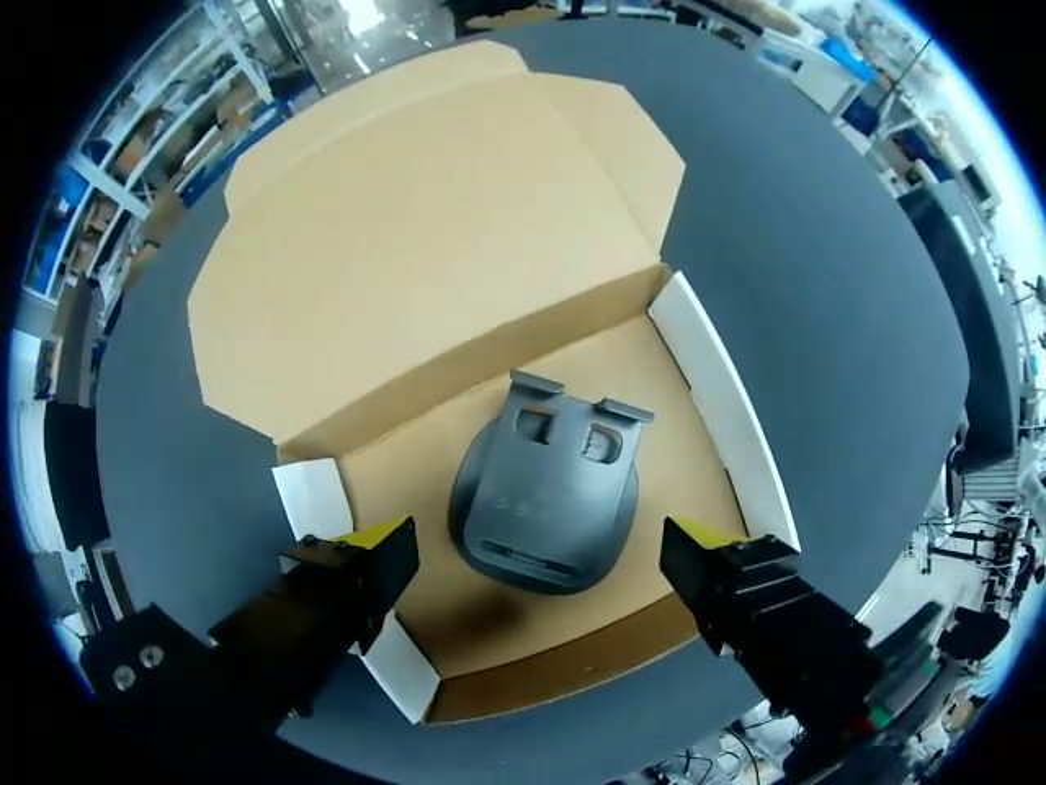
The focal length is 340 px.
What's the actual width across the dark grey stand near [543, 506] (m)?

0.084m

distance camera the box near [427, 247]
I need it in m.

Close to 0.126m.

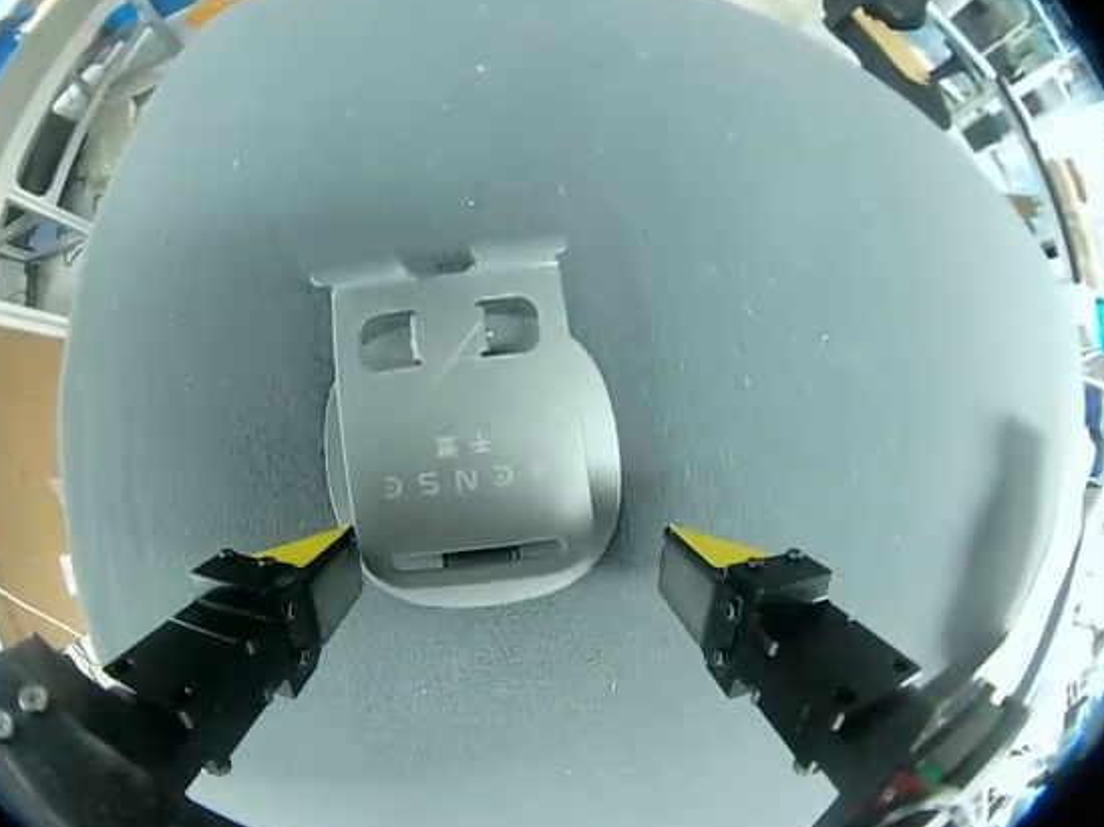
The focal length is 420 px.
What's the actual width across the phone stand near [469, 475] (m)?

0.085m

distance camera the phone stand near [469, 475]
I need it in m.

Close to 0.099m.

